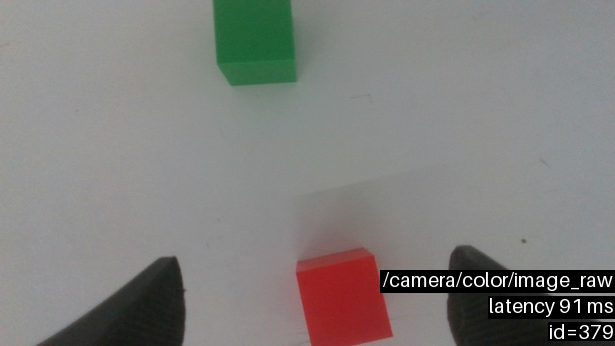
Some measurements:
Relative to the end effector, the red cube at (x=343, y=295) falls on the right.
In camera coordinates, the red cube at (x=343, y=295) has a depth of 10 inches.
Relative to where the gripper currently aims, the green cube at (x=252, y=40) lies 1 inch left and 2 inches up.
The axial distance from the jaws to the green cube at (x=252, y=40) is 6 inches.
